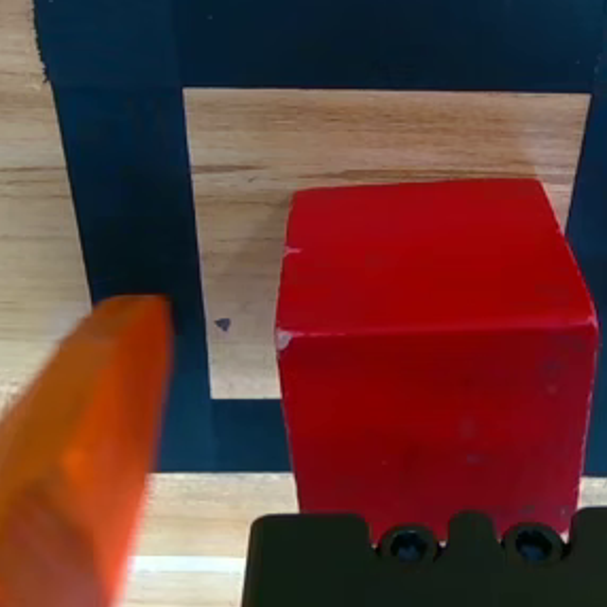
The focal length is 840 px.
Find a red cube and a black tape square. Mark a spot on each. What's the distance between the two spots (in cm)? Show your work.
Red cube: at (434, 338), depth ~ 10.1 cm
Black tape square: at (385, 18), depth ~ 12.1 cm
Gap in the image plane ~ 4.5 cm
Depth gap = 12.1 - 10.1 = 2.0 cm
Distance = sqrt(gap in the image plane**2 + depth gap**2) = sqrt(4.5**2 + 2.0**2) = 4.9 cm
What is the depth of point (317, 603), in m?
0.072
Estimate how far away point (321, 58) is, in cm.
12.4
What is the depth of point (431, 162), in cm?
13.3
